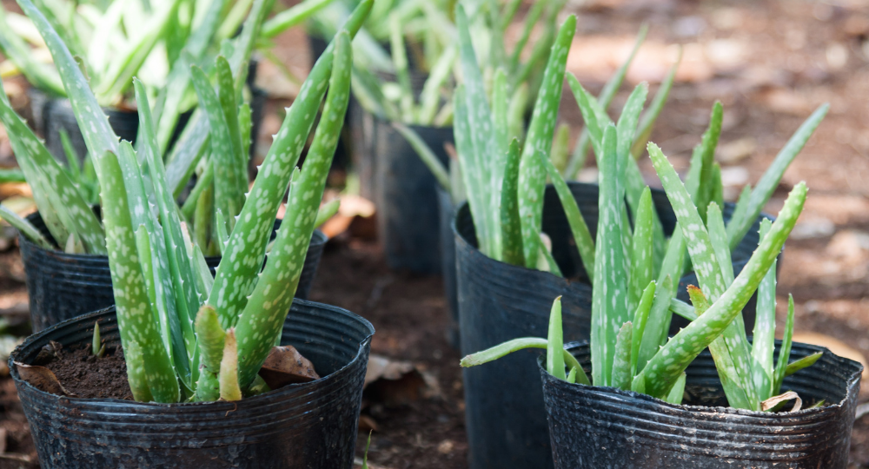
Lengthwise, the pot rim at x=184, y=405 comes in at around 15.4 centimetres.
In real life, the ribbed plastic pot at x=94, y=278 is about 16.2 centimetres long.
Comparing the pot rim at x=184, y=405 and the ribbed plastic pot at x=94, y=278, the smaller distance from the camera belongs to the pot rim.
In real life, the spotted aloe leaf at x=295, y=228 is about 15.4 centimetres long.
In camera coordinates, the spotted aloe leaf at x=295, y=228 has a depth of 51.7 centimetres.
